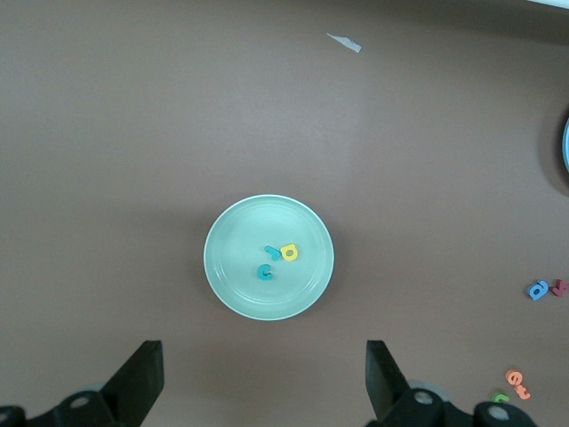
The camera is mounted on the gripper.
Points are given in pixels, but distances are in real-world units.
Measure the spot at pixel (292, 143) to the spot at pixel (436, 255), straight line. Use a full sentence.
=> A string stretched from the spot at pixel (292, 143) to the spot at pixel (436, 255) would measure 11.7 in.
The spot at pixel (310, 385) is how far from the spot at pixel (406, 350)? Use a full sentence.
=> The segment joining the spot at pixel (406, 350) and the spot at pixel (310, 385) has a length of 6.9 in.
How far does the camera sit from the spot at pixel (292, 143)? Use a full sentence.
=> In this image, the depth of the spot at pixel (292, 143) is roughly 20.6 in.
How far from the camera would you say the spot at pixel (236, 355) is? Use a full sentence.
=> In this image, the depth of the spot at pixel (236, 355) is roughly 22.5 in.
